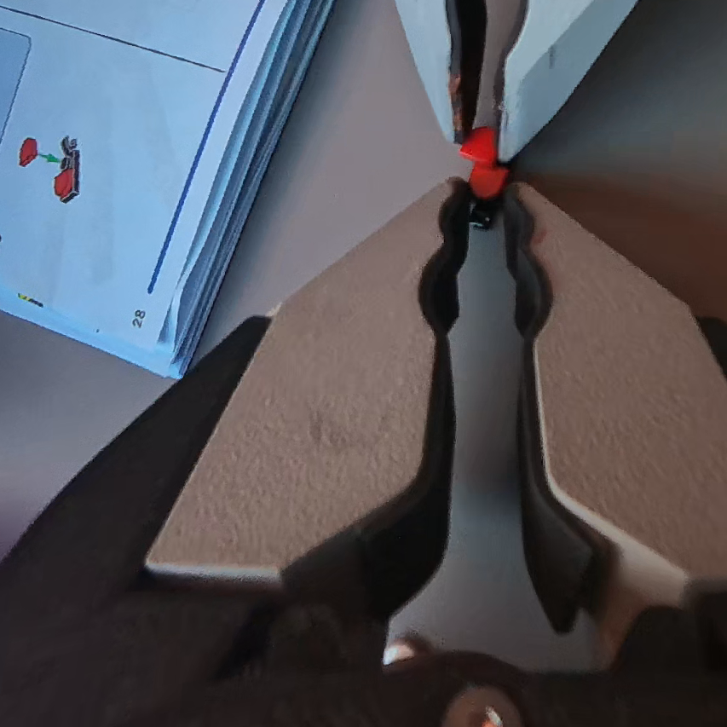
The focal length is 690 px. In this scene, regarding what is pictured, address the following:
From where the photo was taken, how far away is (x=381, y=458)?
0.079 meters

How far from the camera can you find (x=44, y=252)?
0.176m

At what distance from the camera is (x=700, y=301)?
0.133m

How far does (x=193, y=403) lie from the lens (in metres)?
0.089

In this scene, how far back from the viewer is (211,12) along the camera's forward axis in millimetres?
156

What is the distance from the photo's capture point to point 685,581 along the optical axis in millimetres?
63

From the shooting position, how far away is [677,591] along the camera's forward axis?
0.207 feet
